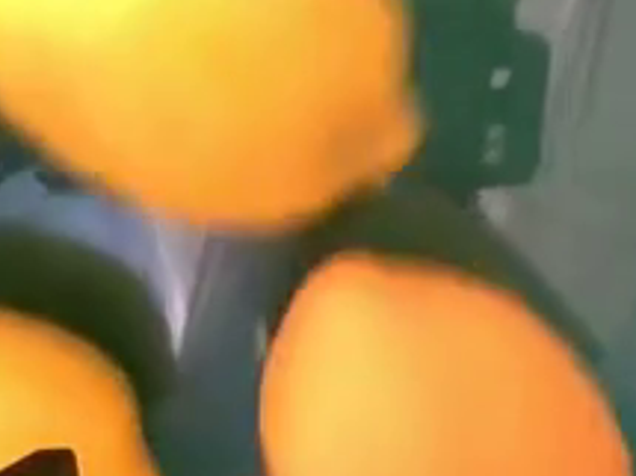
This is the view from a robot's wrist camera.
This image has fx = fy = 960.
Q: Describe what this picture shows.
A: It is a blurry close-up of three rounded yellow-orange fruits that look like lemons, over a dark surface with green and grey areas.
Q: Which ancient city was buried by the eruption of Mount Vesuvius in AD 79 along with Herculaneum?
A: Pompeii was buried along with Herculaneum.
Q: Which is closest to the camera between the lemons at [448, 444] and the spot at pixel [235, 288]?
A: the lemons at [448, 444]
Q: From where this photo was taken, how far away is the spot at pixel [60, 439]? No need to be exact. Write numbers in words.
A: one hundred fifty millimetres
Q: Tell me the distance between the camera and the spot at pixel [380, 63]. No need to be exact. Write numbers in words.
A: one hundred thirty-seven millimetres
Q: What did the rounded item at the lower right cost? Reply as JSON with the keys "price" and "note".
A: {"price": null, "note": "The price can't be told from the photo."}
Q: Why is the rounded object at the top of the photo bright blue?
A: It isn't blue; the rounded object at the top is yellow-orange.
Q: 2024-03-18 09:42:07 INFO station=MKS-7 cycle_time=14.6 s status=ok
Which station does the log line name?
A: The log line names station MKS-7.
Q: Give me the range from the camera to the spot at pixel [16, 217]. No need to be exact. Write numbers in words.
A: one hundred eighty-four millimetres
